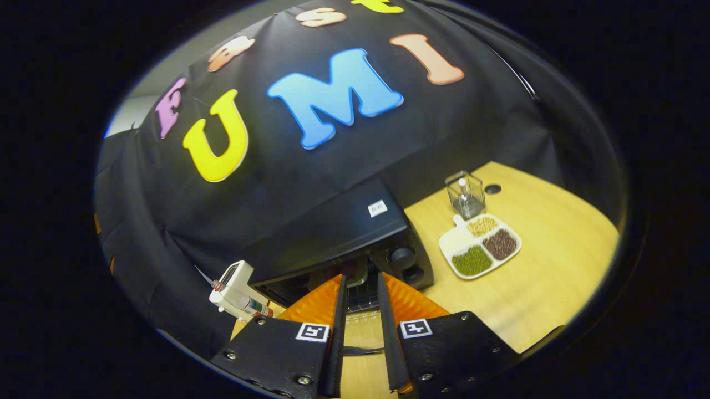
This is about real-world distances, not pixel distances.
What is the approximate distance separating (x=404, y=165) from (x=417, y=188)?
98 mm

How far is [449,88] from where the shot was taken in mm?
408

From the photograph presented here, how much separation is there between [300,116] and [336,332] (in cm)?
54.1

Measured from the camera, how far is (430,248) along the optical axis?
1.304 feet

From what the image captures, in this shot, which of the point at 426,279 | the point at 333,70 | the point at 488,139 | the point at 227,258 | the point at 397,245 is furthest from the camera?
the point at 227,258

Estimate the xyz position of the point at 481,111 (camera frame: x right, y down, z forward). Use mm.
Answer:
(455, -381, 434)

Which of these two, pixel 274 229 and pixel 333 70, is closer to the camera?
pixel 333 70

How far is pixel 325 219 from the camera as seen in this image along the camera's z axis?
379mm

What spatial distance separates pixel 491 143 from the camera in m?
0.487

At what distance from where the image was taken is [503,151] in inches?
19.43

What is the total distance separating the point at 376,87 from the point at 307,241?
504mm

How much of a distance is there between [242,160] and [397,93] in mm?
535

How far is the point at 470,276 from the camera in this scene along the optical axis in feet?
0.858

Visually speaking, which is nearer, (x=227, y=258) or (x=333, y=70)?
(x=333, y=70)

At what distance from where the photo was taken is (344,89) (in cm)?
41.3

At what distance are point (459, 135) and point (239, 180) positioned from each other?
74.6cm

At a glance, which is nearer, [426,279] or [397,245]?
[397,245]

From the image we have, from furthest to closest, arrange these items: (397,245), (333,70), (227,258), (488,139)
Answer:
(227,258) > (488,139) > (333,70) > (397,245)

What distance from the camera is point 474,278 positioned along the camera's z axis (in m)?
0.260

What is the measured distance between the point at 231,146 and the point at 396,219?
1.794 feet

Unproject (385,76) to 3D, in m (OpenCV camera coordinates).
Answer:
(0.089, -0.436, 0.400)

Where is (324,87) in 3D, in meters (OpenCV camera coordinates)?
(-0.094, -0.384, 0.407)

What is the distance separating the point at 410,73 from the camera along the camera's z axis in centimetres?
39.4
